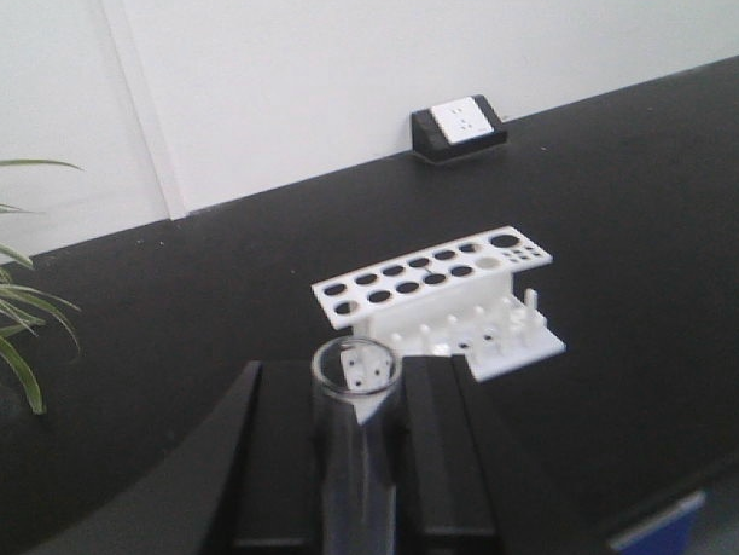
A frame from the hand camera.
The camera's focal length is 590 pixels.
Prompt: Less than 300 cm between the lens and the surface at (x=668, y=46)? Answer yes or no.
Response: Yes.

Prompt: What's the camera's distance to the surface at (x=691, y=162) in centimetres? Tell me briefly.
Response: Close to 91.5 cm.

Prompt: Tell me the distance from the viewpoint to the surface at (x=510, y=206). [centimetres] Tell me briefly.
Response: That's 86.5 cm.

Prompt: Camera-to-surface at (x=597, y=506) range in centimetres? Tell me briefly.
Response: Roughly 45.1 cm from the viewpoint.

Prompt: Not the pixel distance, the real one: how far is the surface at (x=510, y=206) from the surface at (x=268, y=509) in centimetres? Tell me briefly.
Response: Just about 82.4 cm.

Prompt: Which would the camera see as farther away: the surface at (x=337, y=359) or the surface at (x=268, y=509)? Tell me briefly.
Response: The more distant is the surface at (x=337, y=359).

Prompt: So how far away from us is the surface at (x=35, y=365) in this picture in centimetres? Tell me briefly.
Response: Around 66.6 cm.

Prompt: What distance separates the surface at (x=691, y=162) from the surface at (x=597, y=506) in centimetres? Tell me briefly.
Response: Roughly 65.8 cm.

